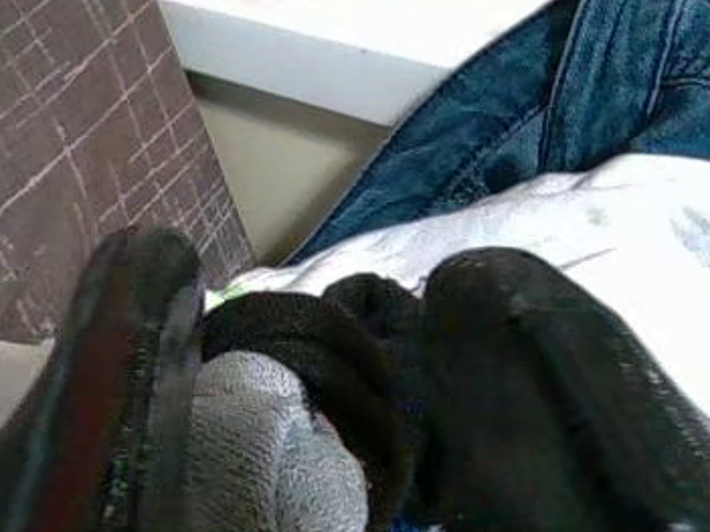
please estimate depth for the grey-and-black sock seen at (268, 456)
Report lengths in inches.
3.7 in.
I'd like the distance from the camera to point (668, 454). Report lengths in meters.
0.066 m.
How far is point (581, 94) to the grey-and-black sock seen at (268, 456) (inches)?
9.0 in.
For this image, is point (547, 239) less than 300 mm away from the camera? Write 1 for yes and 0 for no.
1
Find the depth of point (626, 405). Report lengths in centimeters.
6.9 cm.
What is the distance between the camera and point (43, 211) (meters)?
0.303 m.
